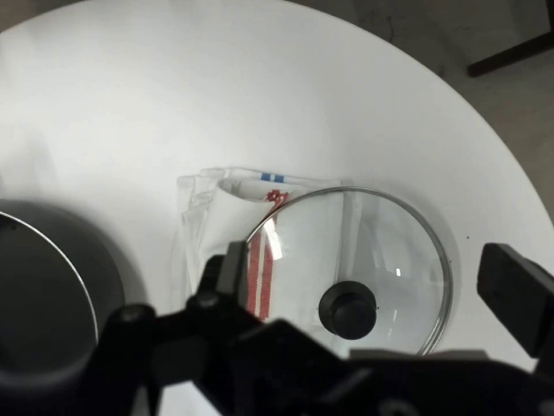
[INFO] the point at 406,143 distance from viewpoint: 46.5 centimetres
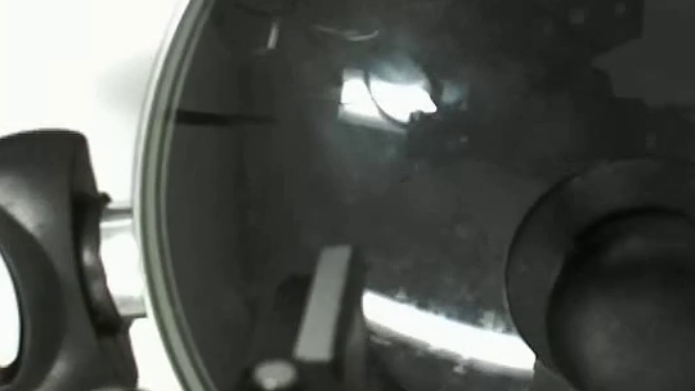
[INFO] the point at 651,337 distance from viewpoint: 18.9 centimetres
